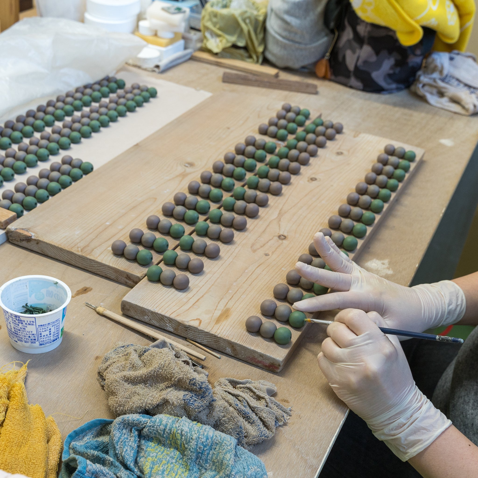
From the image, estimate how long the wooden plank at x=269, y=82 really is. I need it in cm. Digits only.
20

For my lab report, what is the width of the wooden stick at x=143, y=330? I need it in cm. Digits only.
1

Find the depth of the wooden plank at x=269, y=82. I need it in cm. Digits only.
160

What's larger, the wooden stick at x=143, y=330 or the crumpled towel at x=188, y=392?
crumpled towel

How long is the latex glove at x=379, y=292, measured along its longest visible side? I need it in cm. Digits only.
23

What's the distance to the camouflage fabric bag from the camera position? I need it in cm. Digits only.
157

